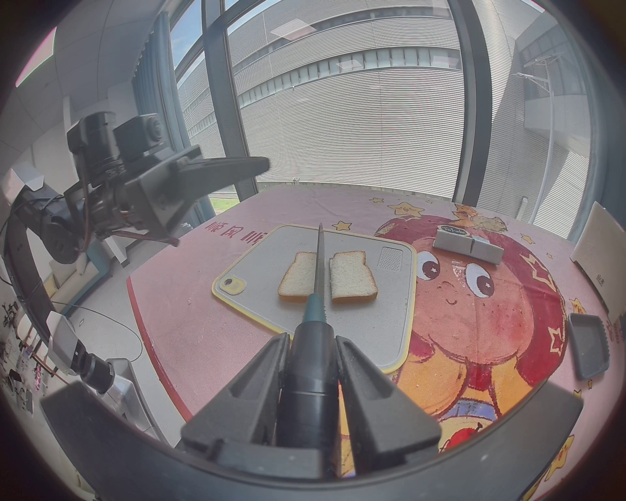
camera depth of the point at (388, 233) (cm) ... 28.0
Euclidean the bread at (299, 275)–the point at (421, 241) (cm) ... 20.5
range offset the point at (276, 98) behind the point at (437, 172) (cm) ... 16.7
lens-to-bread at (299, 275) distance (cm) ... 20.4
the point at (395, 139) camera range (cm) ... 64.4
